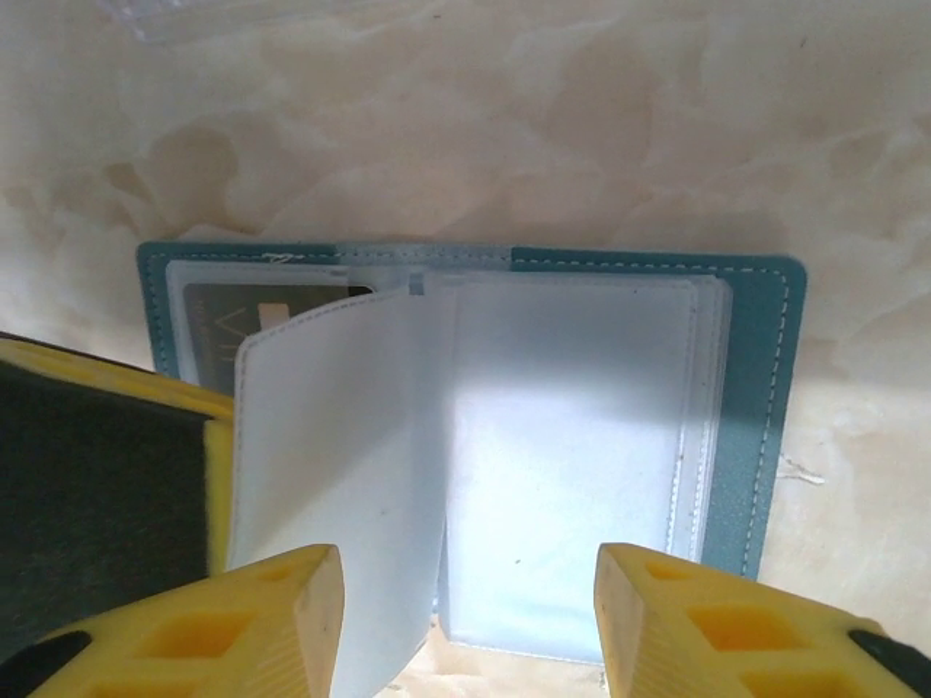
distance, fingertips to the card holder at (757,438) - 7.6 cm
